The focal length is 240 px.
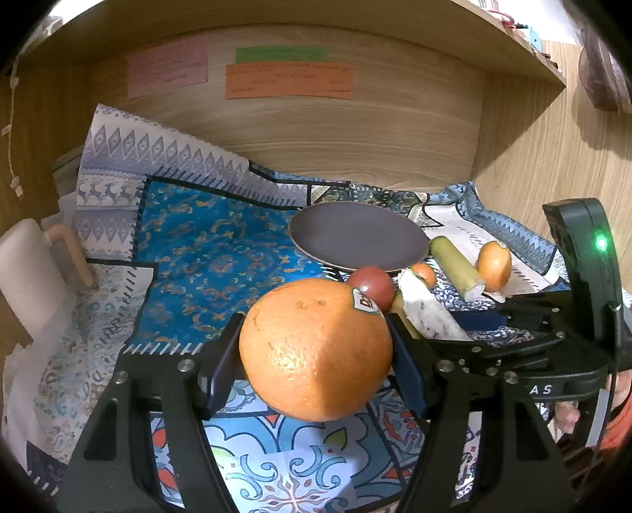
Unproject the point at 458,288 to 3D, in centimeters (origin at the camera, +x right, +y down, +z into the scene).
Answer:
(16.4, 3.9, 24.3)

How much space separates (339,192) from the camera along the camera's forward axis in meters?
0.422

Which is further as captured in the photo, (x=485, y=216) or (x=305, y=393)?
(x=485, y=216)

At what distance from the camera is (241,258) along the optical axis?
0.938ft

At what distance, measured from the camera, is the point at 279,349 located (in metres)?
0.077

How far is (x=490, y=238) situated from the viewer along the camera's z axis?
1.219 ft

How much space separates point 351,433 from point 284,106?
1.366 ft

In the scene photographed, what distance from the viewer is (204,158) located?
0.248 metres

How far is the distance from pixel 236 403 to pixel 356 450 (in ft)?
0.283

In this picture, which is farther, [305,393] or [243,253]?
[243,253]

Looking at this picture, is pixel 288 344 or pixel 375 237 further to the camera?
pixel 375 237

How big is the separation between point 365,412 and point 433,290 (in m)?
0.166

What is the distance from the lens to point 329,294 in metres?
0.095

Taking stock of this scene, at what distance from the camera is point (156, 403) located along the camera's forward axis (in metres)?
0.057

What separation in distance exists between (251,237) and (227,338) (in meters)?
0.259

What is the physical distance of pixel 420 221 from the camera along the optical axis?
0.424 meters

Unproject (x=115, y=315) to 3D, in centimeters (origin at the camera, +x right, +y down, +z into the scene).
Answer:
(-22.8, 6.9, 20.1)

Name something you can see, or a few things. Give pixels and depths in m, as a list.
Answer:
- stickered orange (316, 349): 0.076 m
- dark plate (358, 237): 0.342 m
